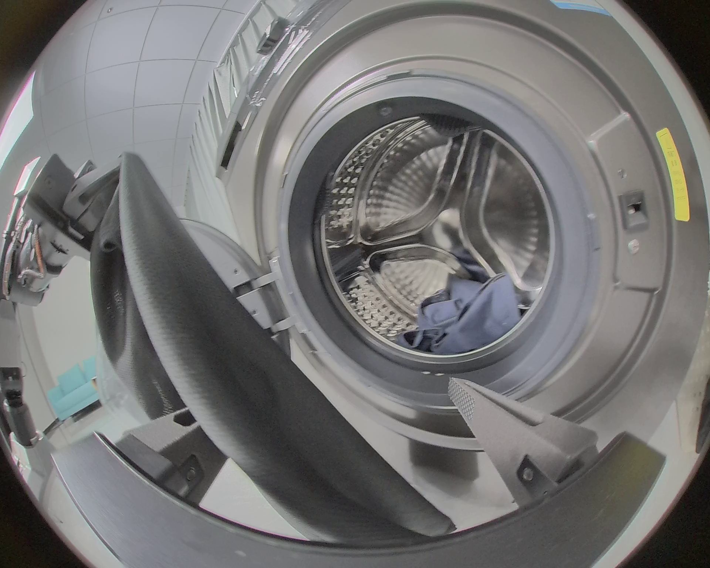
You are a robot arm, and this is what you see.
| straight-line distance the drum at pixel x=436, y=230 to point x=385, y=229 (inches) | 5.4 |
| the drum at pixel x=436, y=230 camera range (inches) | 15.4 |
| est. distance point x=428, y=364 to point x=323, y=193 (inches) | 11.0 |
| point x=257, y=311 depth estimate (inches) | 10.7 |
| camera range to point x=340, y=364 (inches) | 10.3 |
| point x=385, y=229 to point x=435, y=401 depth separation (inches) | 11.7 |
| point x=428, y=364 depth from viewpoint (inches) | 9.8 |
